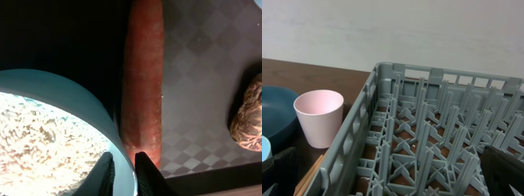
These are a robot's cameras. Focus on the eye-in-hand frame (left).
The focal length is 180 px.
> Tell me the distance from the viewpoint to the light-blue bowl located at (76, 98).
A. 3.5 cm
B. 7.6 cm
B
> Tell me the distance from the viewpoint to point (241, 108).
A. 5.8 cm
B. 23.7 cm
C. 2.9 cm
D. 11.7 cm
D
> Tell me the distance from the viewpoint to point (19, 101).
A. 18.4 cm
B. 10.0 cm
B
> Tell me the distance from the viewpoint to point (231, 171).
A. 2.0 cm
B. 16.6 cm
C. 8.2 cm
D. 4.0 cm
B
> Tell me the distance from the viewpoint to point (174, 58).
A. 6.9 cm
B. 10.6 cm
B
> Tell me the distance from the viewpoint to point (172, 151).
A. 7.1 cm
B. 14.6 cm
B
